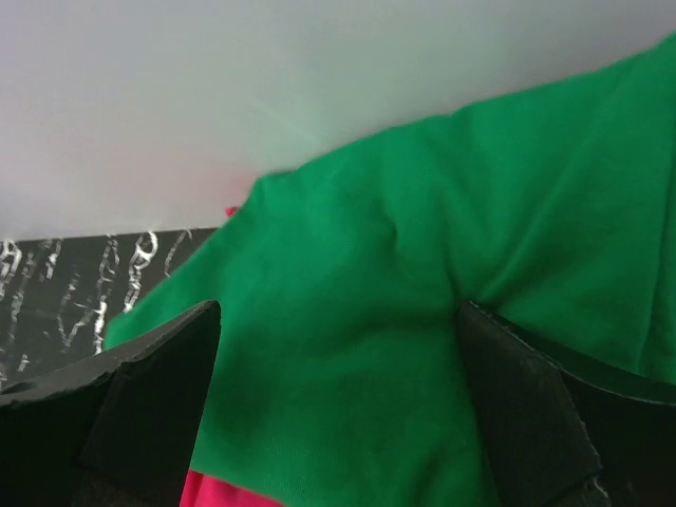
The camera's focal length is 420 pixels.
Question: Is the green cloth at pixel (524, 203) leftward or rightward of the gripper?
Answer: Going by the photo, right.

Question: Estimate depth: the green cloth. Measure in cm. Round it.
Answer: 14cm, roughly.

